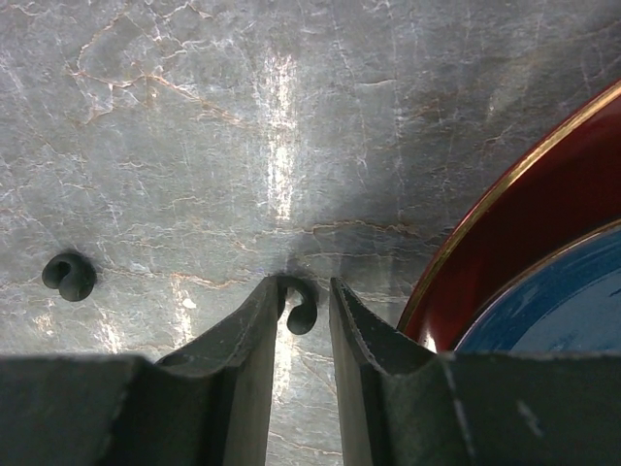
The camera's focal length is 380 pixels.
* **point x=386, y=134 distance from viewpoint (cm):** 12.3
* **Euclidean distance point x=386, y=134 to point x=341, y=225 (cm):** 3.8
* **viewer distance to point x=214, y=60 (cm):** 12.8
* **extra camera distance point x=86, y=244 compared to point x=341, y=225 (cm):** 4.5
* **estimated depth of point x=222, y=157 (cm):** 14.4
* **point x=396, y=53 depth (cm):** 11.2
